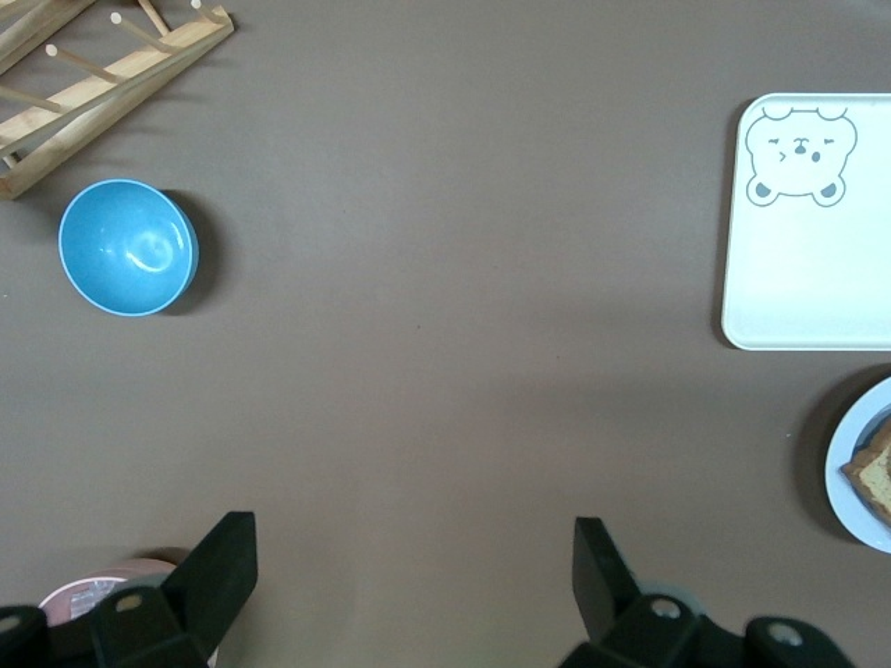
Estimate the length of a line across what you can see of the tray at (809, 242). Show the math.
Real size ≈ 26.7 cm
Edge pixels: (806, 95), (806, 348)
Size in pixels = 348 − 95 = 253 px
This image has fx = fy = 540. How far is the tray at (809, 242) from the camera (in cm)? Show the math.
Distance from the camera = focal length × real size / size in pixels = 540 × 26.7 / 253 = 57.0 cm
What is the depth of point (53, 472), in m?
0.624
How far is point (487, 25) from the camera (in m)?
0.546
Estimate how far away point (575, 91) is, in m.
0.556
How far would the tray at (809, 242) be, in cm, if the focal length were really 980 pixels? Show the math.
Distance from the camera = focal length × real size / size in pixels = 980 × 26.7 / 253 = 103.4 cm
